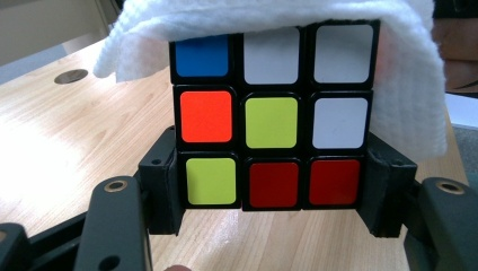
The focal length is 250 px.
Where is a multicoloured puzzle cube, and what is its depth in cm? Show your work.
Pixel: (271, 115)
Opposite edges: (175, 119), (370, 113)
Span in the image = sqrt((370 - 175)^2 + (119 - 113)^2) = 195 px
Physical span: about 6.2 cm
Distance = focal length * physical span / span in the image = 250 * 6.2 / 195 = 7.9 cm
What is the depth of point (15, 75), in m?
1.289
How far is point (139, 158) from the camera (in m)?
0.244
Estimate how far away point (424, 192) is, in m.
0.065
